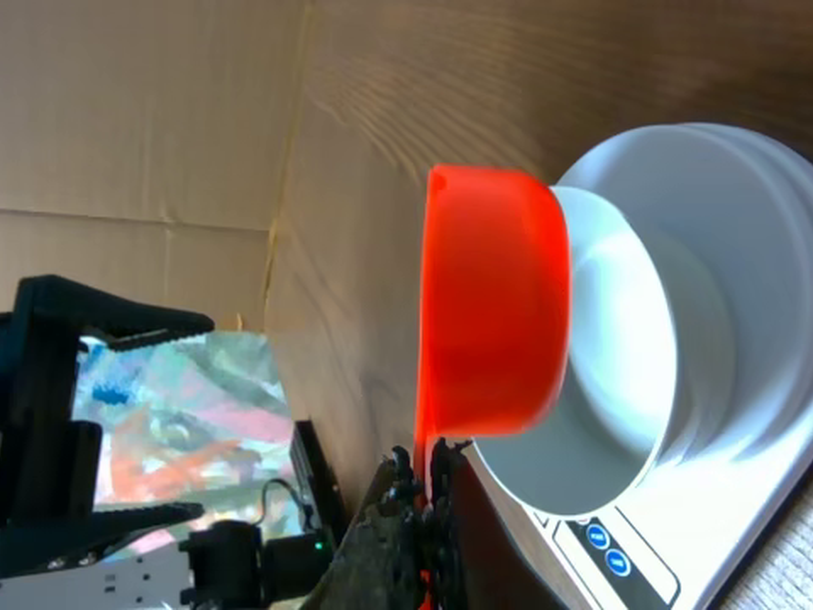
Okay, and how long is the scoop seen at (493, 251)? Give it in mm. approx. 56 millimeters
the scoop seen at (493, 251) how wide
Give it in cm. approx. 2.9 centimeters
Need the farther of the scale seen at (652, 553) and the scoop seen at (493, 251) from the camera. the scale
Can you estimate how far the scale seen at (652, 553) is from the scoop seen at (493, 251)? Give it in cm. approx. 18.8 centimeters
